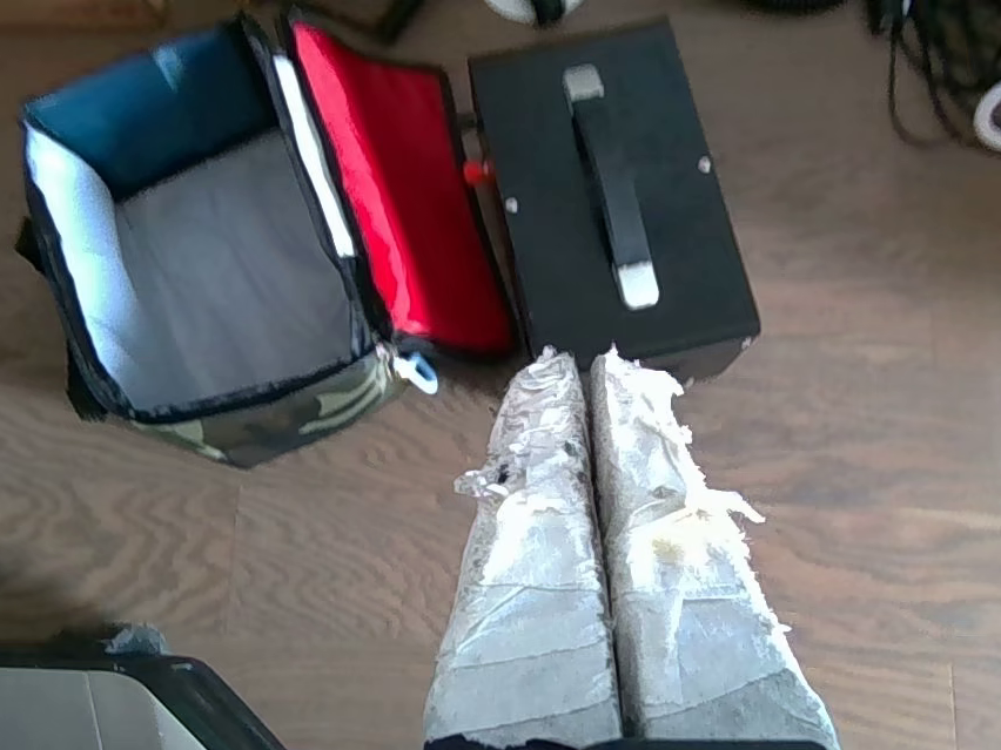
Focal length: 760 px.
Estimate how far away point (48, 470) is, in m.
0.662
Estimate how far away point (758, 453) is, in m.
0.650
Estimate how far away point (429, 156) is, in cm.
68.5
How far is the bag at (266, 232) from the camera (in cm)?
64.1
